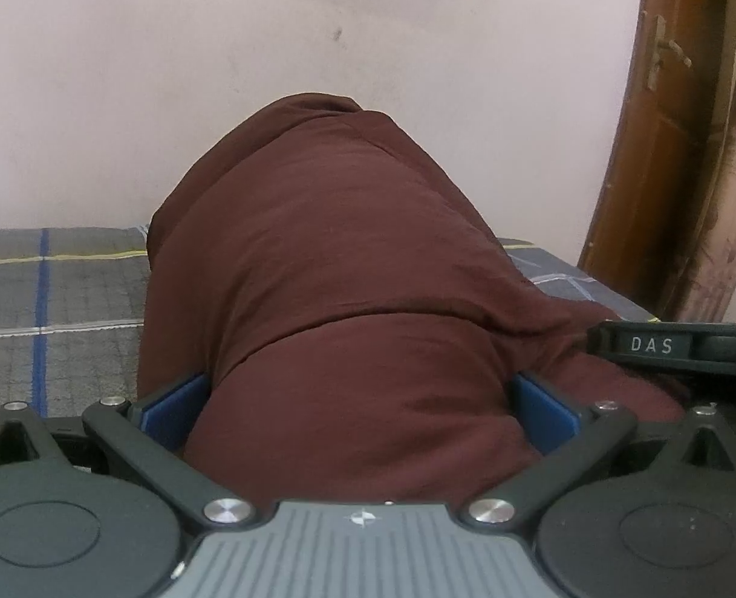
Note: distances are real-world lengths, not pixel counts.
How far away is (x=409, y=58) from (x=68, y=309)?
0.475 m

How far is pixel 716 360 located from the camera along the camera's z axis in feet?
0.449

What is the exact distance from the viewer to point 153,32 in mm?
352

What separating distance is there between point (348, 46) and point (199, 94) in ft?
0.593

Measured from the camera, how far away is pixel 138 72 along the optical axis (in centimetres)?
36.4

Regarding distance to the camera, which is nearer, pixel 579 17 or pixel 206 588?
pixel 206 588

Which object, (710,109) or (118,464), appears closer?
(118,464)

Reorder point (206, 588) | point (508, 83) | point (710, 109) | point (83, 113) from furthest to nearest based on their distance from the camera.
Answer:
1. point (710, 109)
2. point (508, 83)
3. point (83, 113)
4. point (206, 588)

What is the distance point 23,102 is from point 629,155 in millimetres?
1061

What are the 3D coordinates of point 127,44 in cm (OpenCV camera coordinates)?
(-23.5, -24.6, 34.4)

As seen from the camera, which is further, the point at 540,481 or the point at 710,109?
the point at 710,109

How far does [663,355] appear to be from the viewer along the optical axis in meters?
0.153

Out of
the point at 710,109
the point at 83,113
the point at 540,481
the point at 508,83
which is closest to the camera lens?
the point at 540,481

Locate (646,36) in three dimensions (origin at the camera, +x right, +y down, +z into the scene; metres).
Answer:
(0.617, -0.559, 0.723)

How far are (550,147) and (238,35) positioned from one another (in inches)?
21.28

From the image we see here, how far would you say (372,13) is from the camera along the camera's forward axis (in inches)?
18.01

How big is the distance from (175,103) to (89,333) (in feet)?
0.907

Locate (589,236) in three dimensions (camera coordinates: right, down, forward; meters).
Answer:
(0.463, -0.124, 0.856)

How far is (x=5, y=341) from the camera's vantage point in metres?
0.202

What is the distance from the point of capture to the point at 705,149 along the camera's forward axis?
1039 mm

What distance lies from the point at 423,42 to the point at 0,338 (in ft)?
1.799

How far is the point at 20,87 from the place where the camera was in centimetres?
30.4

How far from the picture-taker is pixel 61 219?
38.3cm
